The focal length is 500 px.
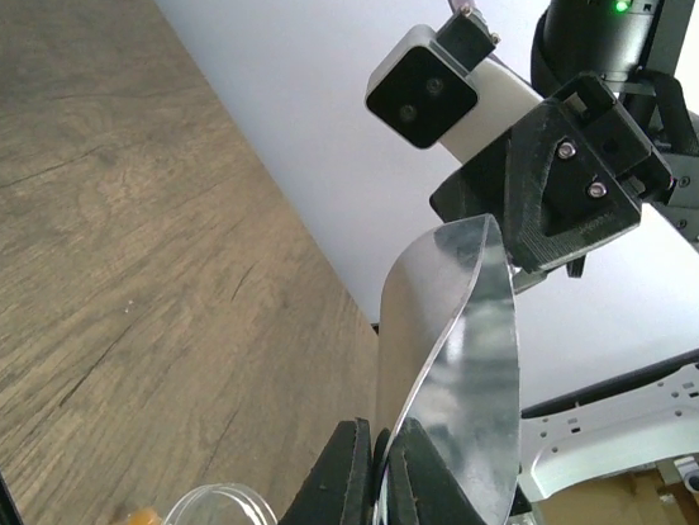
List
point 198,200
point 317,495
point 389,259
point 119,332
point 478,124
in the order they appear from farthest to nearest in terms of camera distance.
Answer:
point 389,259 → point 198,200 → point 119,332 → point 478,124 → point 317,495

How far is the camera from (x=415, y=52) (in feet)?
0.714

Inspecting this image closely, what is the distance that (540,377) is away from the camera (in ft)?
2.621

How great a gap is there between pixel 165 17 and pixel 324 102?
0.219 m

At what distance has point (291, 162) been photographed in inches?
26.95

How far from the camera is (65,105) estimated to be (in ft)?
1.234

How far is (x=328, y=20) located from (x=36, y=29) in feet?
1.062

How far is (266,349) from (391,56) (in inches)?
12.21

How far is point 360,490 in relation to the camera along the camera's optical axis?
2.59 inches

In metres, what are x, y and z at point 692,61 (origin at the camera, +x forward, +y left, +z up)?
(0.525, -0.379, 0.222)

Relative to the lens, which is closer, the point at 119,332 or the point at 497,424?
the point at 497,424

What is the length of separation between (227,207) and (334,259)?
25.2 centimetres

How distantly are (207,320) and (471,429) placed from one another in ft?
1.061

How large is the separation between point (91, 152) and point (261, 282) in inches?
7.73

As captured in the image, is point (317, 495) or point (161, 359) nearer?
point (317, 495)

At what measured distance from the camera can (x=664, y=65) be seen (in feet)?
0.821

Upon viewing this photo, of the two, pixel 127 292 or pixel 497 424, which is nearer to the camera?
pixel 497 424

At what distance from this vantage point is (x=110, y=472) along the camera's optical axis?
280 millimetres

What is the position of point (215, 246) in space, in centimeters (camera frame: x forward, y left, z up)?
(46.8, 12.4, 1.5)

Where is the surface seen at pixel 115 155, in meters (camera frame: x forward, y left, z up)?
(0.401, 0.185, 0.085)

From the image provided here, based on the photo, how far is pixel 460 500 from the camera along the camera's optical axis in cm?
6.1

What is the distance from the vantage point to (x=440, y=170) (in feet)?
2.178

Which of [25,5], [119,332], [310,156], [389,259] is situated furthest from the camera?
[389,259]
